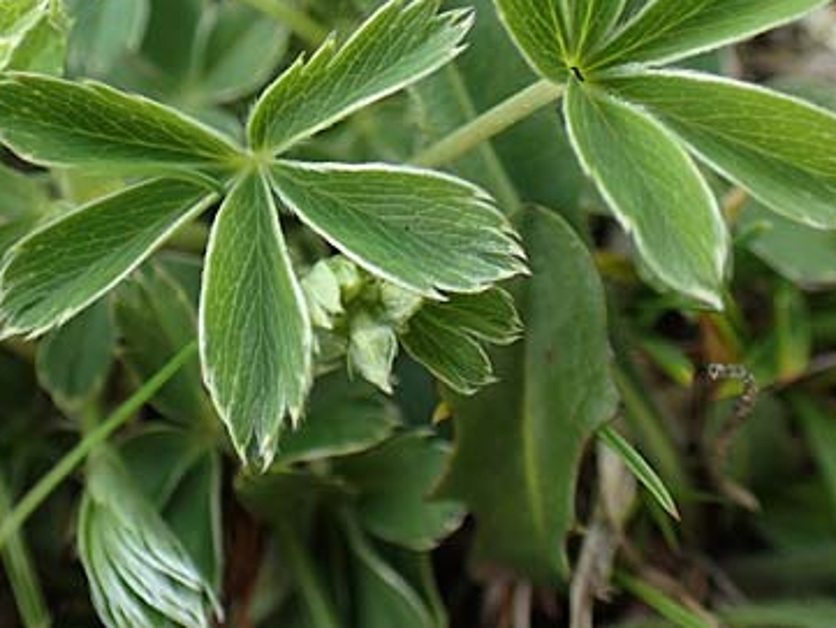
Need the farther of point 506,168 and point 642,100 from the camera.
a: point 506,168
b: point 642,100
a
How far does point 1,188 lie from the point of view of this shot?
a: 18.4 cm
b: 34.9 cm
a
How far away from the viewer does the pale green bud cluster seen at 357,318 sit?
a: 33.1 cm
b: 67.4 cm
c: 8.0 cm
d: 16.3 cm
d
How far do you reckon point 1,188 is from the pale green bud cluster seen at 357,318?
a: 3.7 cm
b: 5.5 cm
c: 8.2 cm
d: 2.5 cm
a
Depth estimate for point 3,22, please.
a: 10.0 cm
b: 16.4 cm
b
